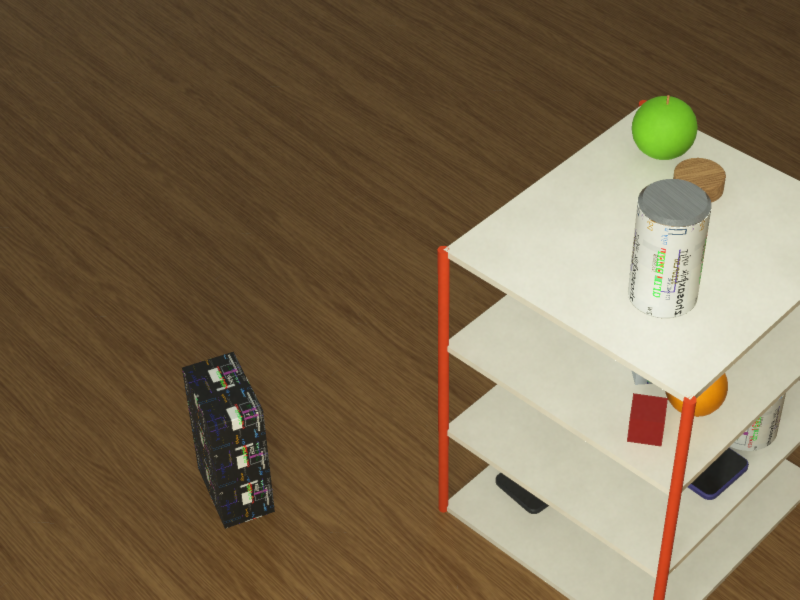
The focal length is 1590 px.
How much distance separates the camera from the cylinder located at <702, 175>?
[A] 1.09 meters
[B] 1.61 meters
=> B
is pixel <420, 371> more distant from the lens than the box located at <229, 439>
[A] Yes
[B] No
=> A
The block located at <647, 419> is how far from the camera?
[A] 1.53 meters
[B] 1.01 meters
[C] 2.33 meters
=> A
How distant is pixel <290, 442> from the block located at <647, 419>?
[A] 0.54 meters
[B] 0.25 meters
=> A
Which would the camera see as farther away: pixel <489, 523> or the can located at <668, 248>?
[A] pixel <489, 523>
[B] the can located at <668, 248>
=> A
3.5 meters — is pixel <605, 177> closer than that to the camera?
[A] No
[B] Yes
=> B
In terms of distance from the camera, does pixel <631, 25> exceed pixel <290, 442>?
[A] No
[B] Yes
=> B
ok so pixel <95, 251> and pixel <506, 411>, which one is further away from the camera in this shot
[A] pixel <95, 251>
[B] pixel <506, 411>
=> A
